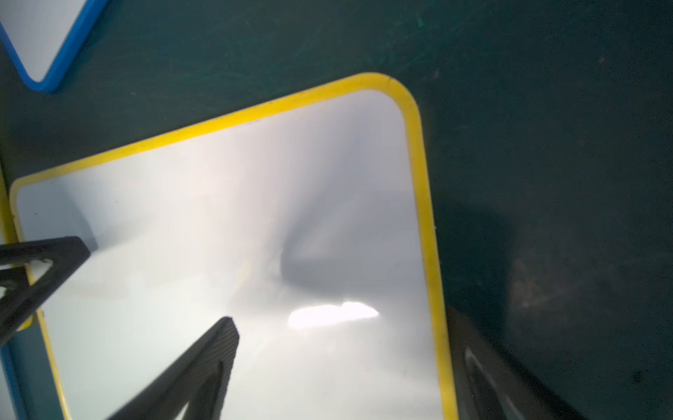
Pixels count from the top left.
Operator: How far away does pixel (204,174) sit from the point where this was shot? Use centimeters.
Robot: 12.6cm
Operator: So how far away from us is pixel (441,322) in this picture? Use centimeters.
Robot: 9.7cm
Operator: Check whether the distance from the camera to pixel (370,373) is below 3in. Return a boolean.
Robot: false
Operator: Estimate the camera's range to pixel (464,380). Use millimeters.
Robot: 91mm
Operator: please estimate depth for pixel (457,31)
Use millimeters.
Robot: 84mm
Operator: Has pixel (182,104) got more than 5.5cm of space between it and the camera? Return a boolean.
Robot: true
